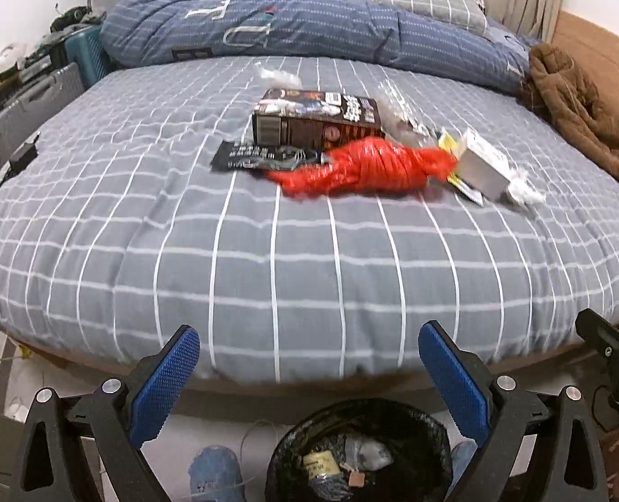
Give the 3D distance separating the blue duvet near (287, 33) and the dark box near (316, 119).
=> Best guess: 62.1 cm.
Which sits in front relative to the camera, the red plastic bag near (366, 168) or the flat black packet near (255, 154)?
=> the red plastic bag
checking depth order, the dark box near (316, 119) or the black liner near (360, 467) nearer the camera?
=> The nearer one is the dark box.
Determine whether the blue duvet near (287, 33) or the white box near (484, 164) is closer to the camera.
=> The white box, by the look of it.
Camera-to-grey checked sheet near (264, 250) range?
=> I'd say 21.4 cm.
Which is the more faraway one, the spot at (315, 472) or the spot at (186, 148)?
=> Farther: the spot at (315, 472)
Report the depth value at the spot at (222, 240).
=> Roughly 21.5 cm.
